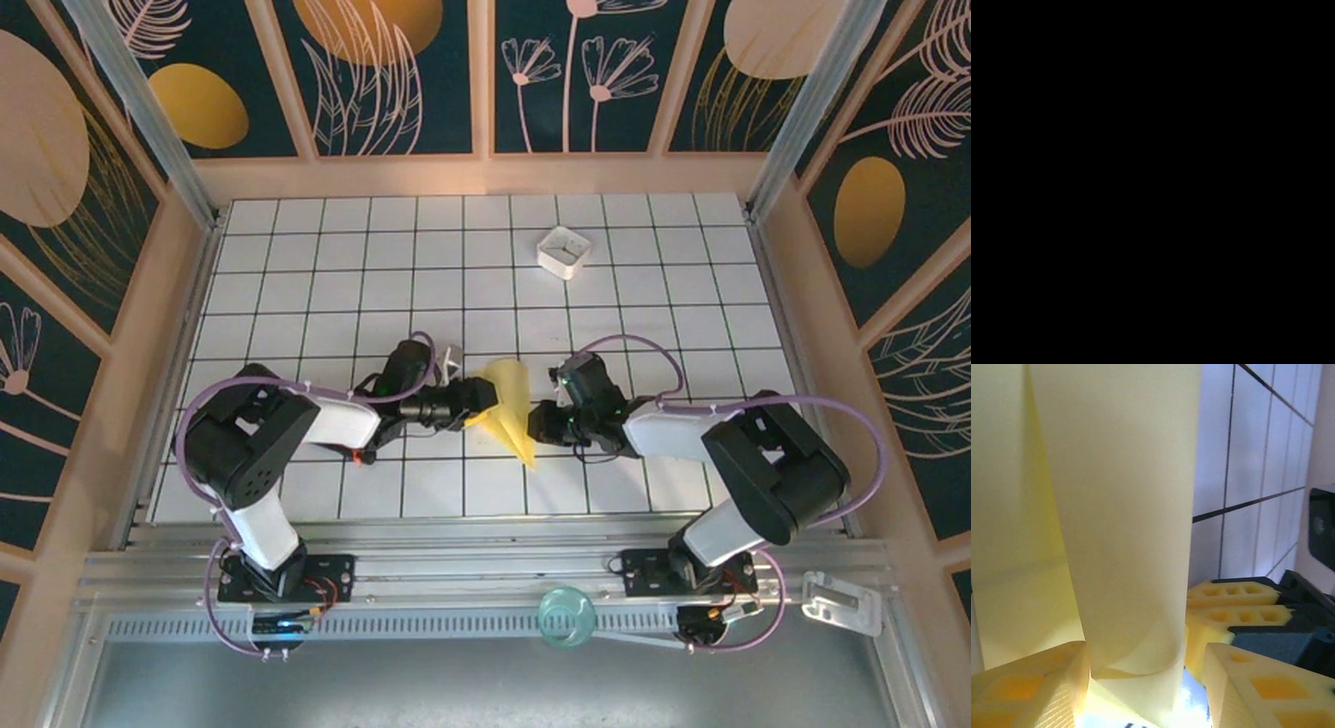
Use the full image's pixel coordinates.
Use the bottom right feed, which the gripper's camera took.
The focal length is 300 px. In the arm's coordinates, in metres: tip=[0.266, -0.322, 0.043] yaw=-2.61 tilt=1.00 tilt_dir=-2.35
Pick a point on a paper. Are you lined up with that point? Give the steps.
Paper: at (1120, 515)
Going straight down, the gripper lands at: (1127, 650)
Offset right in the image ~ -0.004 m
Offset up in the image ~ 0.044 m
Image right, in the arm's axes = (cos(yaw), sin(yaw)) = (cos(-2.61), sin(-2.61)) = (-0.862, -0.507)
Image up, in the arm's axes = (-sin(yaw), cos(yaw)) = (0.507, -0.862)
Move = offset right * image right + offset up * image up = -0.004 * (-0.862, -0.507) + 0.044 * (0.507, -0.862) = (0.026, -0.036) m
Target = tip + move = (0.266, -0.322) + (0.026, -0.036) = (0.292, -0.358) m
Length of the move = sqrt(0.026**2 + (-0.036)**2) = 0.044 m
Lined up (within 0.02 m)? 0.044 >= 0.02, so no
